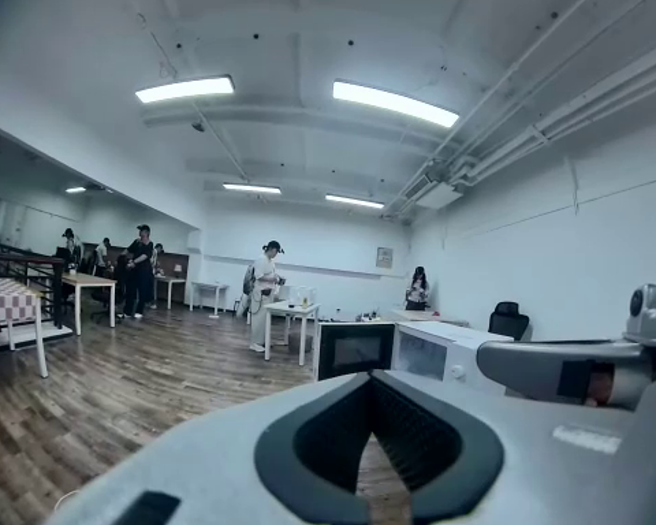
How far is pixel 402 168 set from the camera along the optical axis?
3.586 m

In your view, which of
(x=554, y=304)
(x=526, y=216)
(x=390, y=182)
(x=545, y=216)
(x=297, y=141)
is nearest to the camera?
(x=554, y=304)

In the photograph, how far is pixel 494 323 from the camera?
6.373ft

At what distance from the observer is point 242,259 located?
5.428 metres

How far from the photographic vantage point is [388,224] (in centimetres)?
557.5

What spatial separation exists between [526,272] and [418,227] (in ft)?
11.335

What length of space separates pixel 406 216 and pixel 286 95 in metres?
4.186

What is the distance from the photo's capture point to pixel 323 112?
8.437 ft

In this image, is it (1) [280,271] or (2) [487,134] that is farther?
(1) [280,271]

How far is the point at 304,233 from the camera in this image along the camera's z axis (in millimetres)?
5512

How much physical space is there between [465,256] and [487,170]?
1484 millimetres

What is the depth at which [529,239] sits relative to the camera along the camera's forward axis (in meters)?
1.750

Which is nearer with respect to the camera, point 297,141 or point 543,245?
point 543,245

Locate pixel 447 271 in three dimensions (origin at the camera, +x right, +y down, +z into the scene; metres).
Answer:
(2.259, 0.154, 3.512)

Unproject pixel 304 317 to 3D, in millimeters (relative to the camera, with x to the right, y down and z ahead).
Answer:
(-317, 711, 2634)

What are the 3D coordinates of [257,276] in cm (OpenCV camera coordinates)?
(-103.8, 20.4, 303.4)

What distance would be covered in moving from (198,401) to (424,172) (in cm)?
438.8

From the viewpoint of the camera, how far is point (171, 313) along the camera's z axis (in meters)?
4.240

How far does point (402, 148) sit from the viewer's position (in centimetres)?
286.6

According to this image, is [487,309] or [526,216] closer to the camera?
[526,216]

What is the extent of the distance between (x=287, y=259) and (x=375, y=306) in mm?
2676

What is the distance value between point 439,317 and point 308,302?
207.7cm

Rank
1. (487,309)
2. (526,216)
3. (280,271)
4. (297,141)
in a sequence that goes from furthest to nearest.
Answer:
(280,271) > (297,141) > (487,309) > (526,216)
